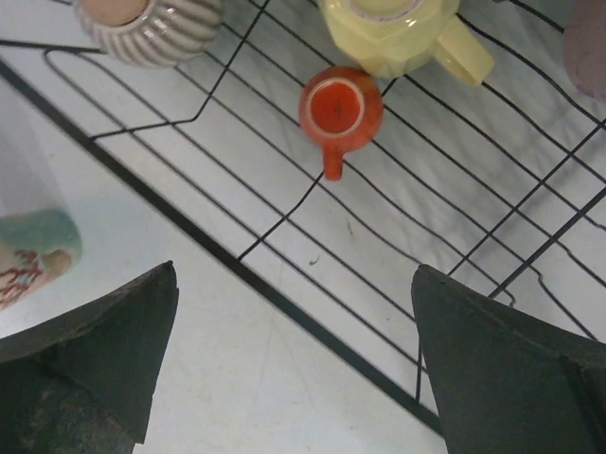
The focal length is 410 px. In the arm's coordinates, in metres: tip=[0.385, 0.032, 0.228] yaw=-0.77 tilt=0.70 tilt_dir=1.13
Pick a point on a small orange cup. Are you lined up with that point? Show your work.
Small orange cup: pixel (340, 99)
Where the gripper would land if lowered vertically: (360, 188)
Error right in the image ≈ -0.008 m
Error up in the image ≈ 0.070 m
Image right, in the arm's axes = (cos(yaw), sin(yaw)) = (cos(-0.77), sin(-0.77)) = (0.718, -0.696)
Image up, in the arm's axes = (-sin(yaw), cos(yaw)) = (0.696, 0.718)
Move = error right × image right + error up × image up = -0.008 × (0.718, -0.696) + 0.070 × (0.696, 0.718) = (0.043, 0.056) m
Target = tip + move = (0.385, 0.032) + (0.043, 0.056) = (0.428, 0.088) m
Length of the move = √(0.043² + 0.056²) = 0.071 m
Lined up (within 0.02 m)? 0.071 ≥ 0.02, so no
